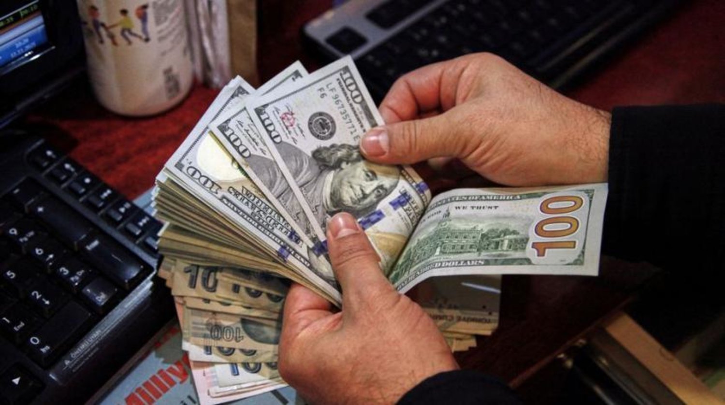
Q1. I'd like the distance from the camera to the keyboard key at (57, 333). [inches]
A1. The camera is separated from the keyboard key at (57, 333) by 23.3 in.

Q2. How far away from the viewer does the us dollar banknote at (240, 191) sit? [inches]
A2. From where the picture was taken, the us dollar banknote at (240, 191) is about 24.6 in away.

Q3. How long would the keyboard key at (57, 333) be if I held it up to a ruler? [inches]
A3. Along its longest axis, the keyboard key at (57, 333) measures 1.4 in.

